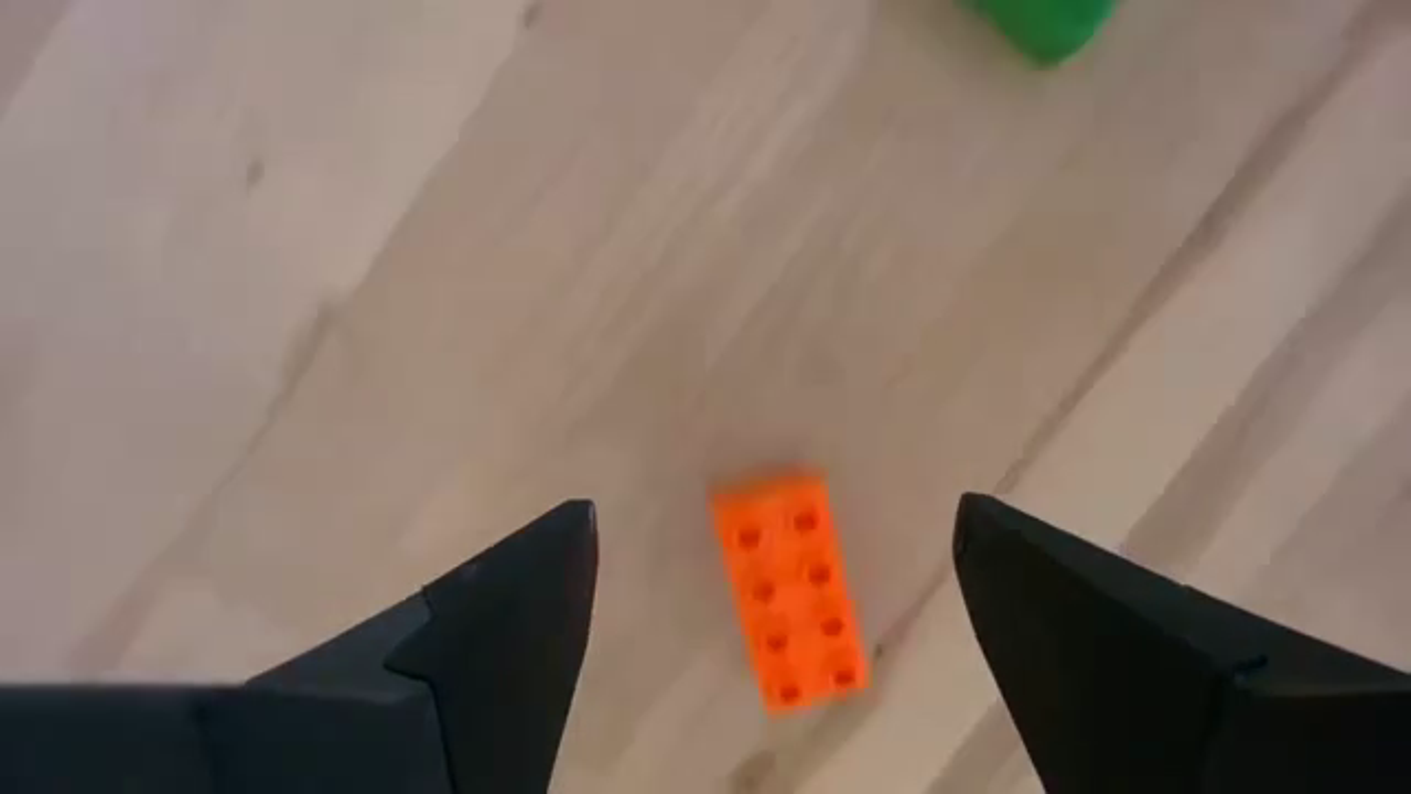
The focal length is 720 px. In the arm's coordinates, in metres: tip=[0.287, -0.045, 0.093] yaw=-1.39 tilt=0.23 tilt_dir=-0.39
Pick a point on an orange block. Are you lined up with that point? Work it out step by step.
Orange block: at (792, 594)
Spot straight below the gripper: (705, 418)
Gap right in the picture ≈ 0.021 m
Gap up in the picture ≈ -0.047 m
Picture right, in the arm's axes = (cos(yaw), sin(yaw)) = (cos(-1.39), sin(-1.39)) = (0.180, -0.984)
Picture up, in the arm's axes = (-sin(yaw), cos(yaw)) = (0.984, 0.180)
Move = gap right × picture right + gap up × picture up = 0.021 × (0.180, -0.984) + (-0.047) × (0.984, 0.180) = (-0.042, -0.029) m
New position = tip + move = (0.287, -0.045) + (-0.042, -0.029) = (0.245, -0.074) m
Distance to move = √((-0.042)² + (-0.029)²) = 0.051 m
Lined up (within 0.02 m)? 0.051 ≥ 0.02, so no
